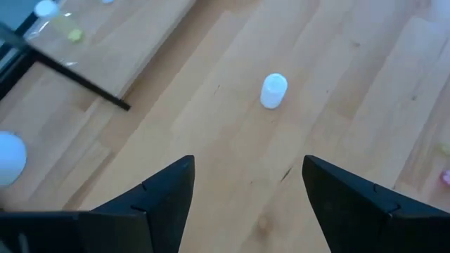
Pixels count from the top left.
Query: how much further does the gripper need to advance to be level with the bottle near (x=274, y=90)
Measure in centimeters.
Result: 21.1 cm
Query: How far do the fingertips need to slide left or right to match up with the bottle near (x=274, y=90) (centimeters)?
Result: 5.3 cm to the right
